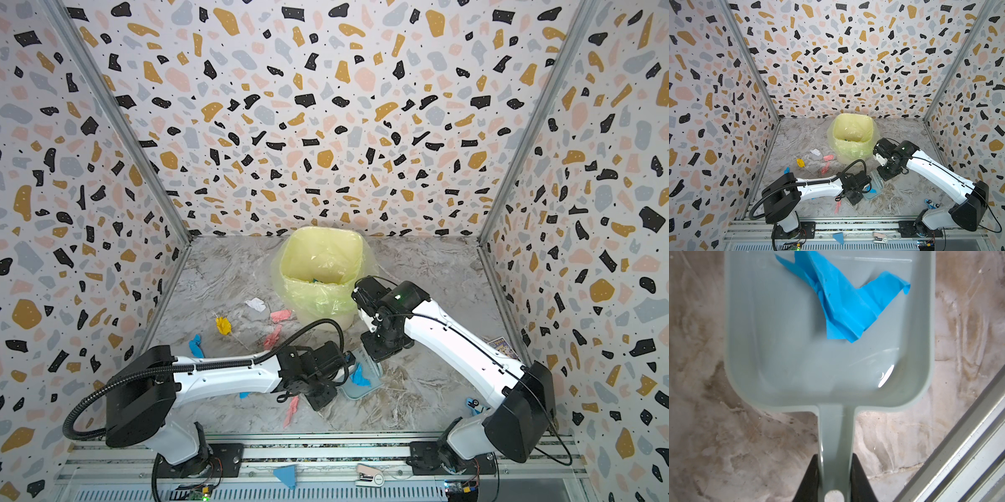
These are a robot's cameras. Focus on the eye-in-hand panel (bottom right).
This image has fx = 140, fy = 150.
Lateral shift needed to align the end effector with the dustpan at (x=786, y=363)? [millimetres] From here, 32 millimetres to the left.
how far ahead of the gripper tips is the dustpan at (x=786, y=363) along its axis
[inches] That'd be 1.4 inches.
